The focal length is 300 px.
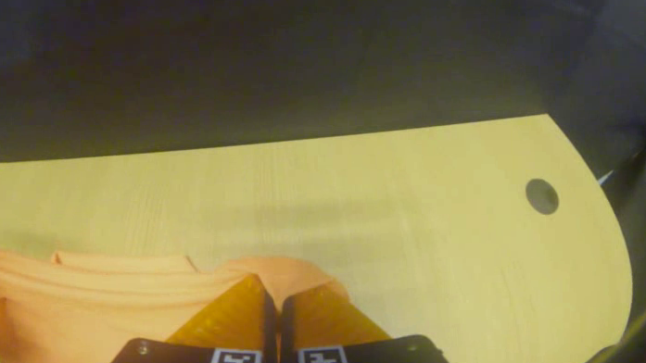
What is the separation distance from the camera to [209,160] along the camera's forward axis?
0.301 meters

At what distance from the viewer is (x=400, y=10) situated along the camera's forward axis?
0.629 ft

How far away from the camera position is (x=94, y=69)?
17.8 cm

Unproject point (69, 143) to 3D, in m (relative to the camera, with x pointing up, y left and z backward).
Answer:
(0.038, 0.292, -0.251)

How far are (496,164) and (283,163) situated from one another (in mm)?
243

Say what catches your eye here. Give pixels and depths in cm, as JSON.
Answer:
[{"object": "shirt", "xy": [89, 319], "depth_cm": 17.0}]

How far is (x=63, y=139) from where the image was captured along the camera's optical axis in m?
0.241

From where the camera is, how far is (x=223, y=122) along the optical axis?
273 millimetres

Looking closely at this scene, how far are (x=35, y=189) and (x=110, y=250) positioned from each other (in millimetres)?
176

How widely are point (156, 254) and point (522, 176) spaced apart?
38.9 cm

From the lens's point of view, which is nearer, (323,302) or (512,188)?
(323,302)

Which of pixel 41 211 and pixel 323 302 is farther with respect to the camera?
pixel 41 211

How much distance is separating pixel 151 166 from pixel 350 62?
245mm

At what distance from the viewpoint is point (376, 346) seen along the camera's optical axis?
7.6 cm

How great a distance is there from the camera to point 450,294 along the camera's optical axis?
21.2 cm

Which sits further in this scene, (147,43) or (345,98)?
(345,98)

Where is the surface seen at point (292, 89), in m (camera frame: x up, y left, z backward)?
(0.092, 0.026, -0.250)

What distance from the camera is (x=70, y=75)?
174 millimetres
